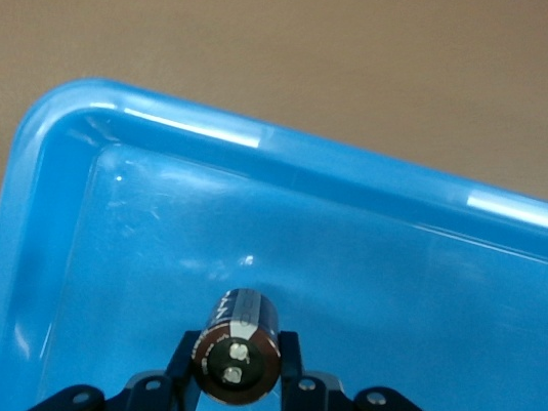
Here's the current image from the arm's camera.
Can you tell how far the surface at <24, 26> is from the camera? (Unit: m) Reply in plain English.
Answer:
The depth of the surface at <24, 26> is 0.189 m.
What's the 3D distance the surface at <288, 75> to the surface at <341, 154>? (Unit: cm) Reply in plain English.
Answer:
As the crow flies, the surface at <288, 75> to the surface at <341, 154> is 5.7 cm.
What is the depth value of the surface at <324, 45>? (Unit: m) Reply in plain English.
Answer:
The surface at <324, 45> lies at roughly 0.192 m from the camera.
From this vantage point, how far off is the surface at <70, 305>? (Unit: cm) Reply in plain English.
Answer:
Along the camera's viewing axis, the surface at <70, 305> is 19.2 cm out.
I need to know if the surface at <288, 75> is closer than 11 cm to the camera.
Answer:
No
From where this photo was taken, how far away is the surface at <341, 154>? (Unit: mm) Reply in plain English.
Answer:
The camera sees the surface at <341, 154> at a depth of 159 mm.
